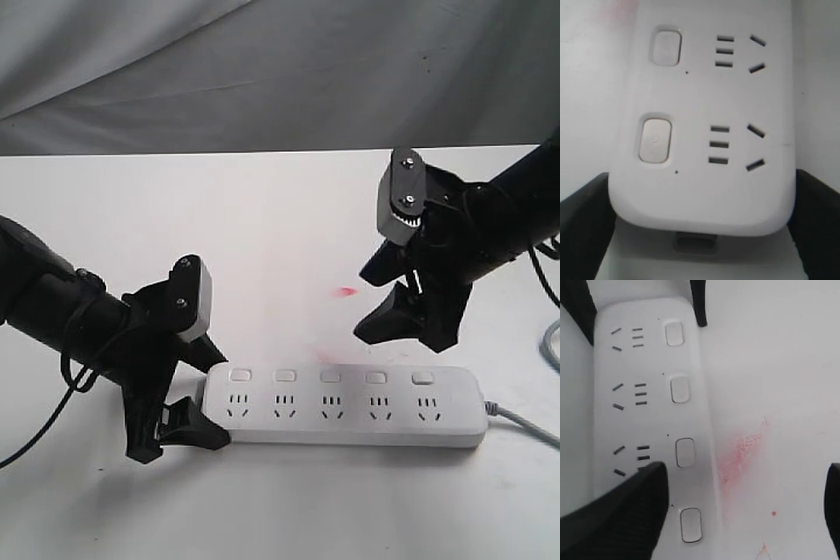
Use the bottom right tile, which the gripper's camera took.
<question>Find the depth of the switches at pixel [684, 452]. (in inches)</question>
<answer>Around 7.4 in</answer>
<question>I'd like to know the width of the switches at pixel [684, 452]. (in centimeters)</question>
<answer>Around 1.2 cm</answer>
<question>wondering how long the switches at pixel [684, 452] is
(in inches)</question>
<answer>Around 0.7 in</answer>
